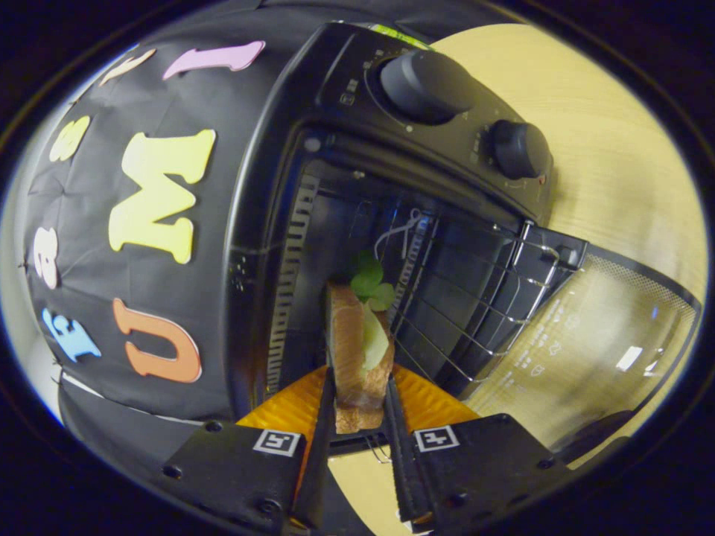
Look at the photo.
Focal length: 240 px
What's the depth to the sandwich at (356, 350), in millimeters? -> 116 millimeters.
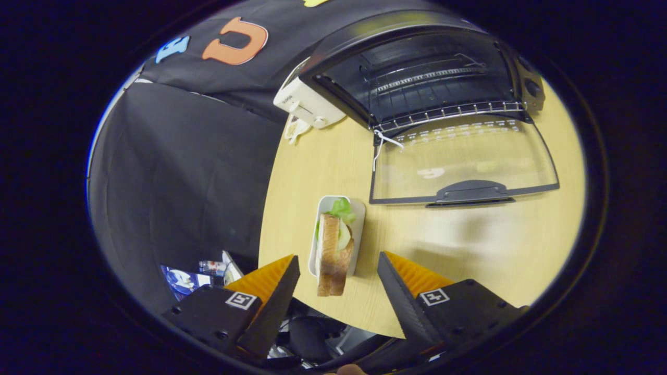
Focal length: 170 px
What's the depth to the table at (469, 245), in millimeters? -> 149 millimeters.
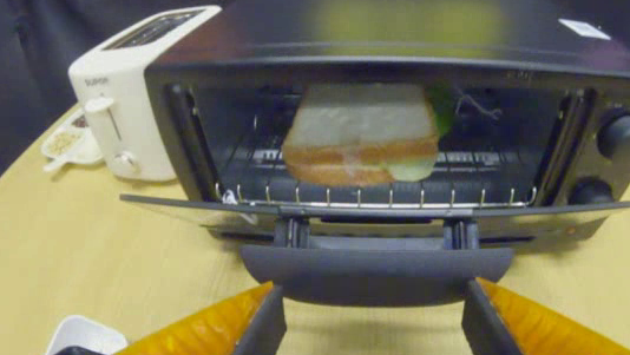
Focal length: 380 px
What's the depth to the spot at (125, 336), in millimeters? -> 250 millimeters.
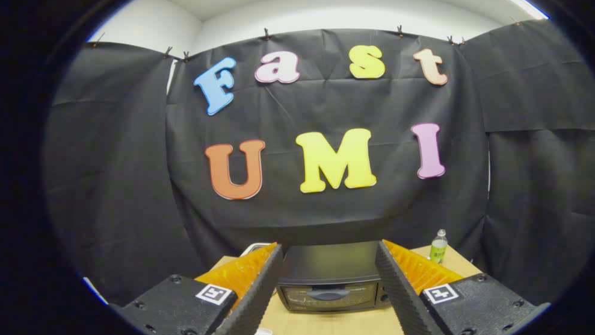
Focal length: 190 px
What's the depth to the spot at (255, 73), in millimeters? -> 894 millimeters.
